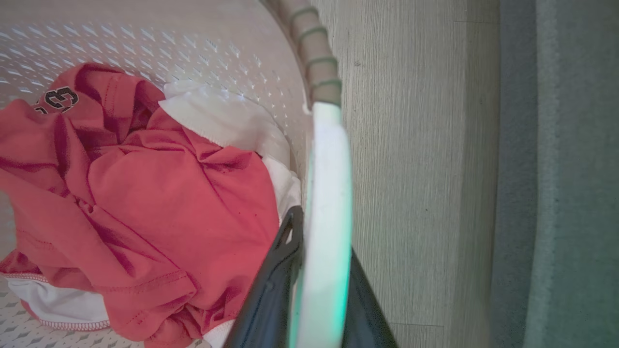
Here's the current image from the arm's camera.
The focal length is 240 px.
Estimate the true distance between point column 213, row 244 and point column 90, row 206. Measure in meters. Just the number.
0.086

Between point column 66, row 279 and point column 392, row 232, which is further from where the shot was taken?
point column 392, row 232

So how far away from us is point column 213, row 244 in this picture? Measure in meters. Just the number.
0.154

